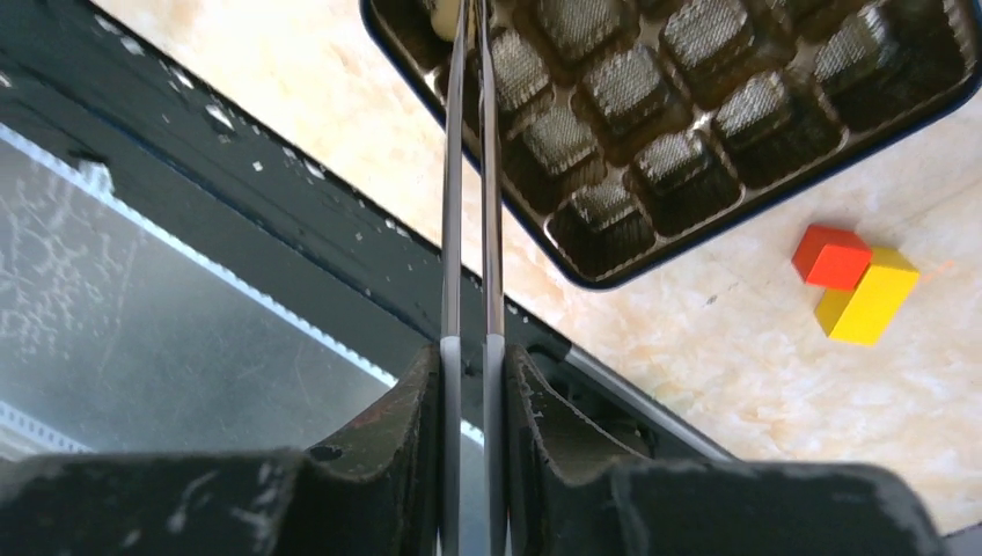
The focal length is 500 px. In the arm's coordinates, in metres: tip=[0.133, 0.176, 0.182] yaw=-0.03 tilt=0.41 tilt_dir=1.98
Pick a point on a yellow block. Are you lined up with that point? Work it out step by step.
Yellow block: pixel (857, 312)
Going straight down, the gripper lands at: (523, 214)
Offset right in the picture: about 0.184 m
Offset up in the picture: about -0.056 m
Picture right, in the arm's axes = (cos(yaw), sin(yaw)) = (cos(-0.03), sin(-0.03)) = (1.000, -0.030)
Picture up, in the arm's axes = (-sin(yaw), cos(yaw)) = (0.030, 1.000)
Move = offset right * picture right + offset up * picture up = 0.184 * (1.000, -0.030) + (-0.056) * (0.030, 1.000) = (0.182, -0.062) m
New position = tip + move = (0.133, 0.176) + (0.182, -0.062) = (0.315, 0.114) m
Distance to move = sqrt(0.182^2 + (-0.062)^2) = 0.192 m
Lined up (within 0.02 m)? 0.192 >= 0.02, so no
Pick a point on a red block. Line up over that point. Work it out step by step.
Red block: pixel (833, 254)
Going straight down, the gripper lands at: (523, 214)
Offset right in the picture: about 0.161 m
Offset up in the picture: about -0.021 m
Picture right, in the arm's axes = (cos(yaw), sin(yaw)) = (cos(-0.03), sin(-0.03)) = (1.000, -0.030)
Picture up, in the arm's axes = (-sin(yaw), cos(yaw)) = (0.030, 1.000)
Move = offset right * picture right + offset up * picture up = 0.161 * (1.000, -0.030) + (-0.021) * (0.030, 1.000) = (0.160, -0.026) m
New position = tip + move = (0.133, 0.176) + (0.160, -0.026) = (0.293, 0.150) m
Distance to move = sqrt(0.160^2 + (-0.026)^2) = 0.162 m
Already lined up (within 0.02 m)? 0.162 >= 0.02, so no
